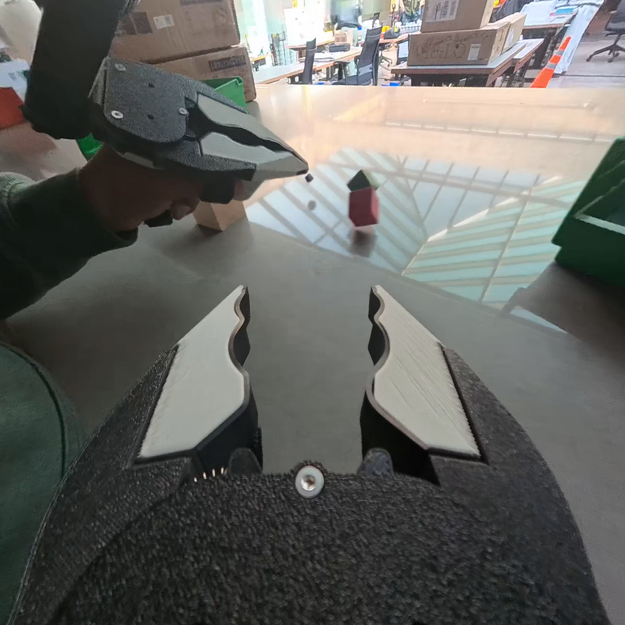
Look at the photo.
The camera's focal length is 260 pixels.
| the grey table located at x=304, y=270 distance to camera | 28 cm |
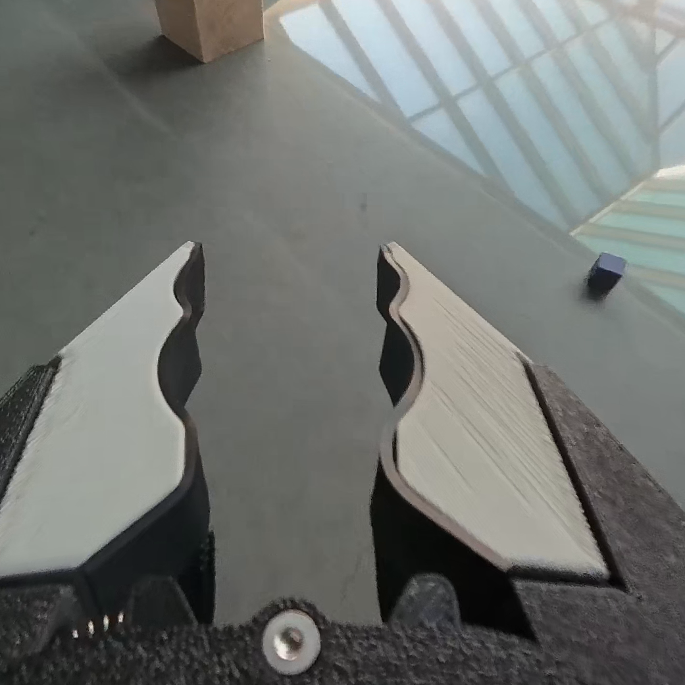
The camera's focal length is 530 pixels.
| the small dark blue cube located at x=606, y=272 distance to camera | 23 cm |
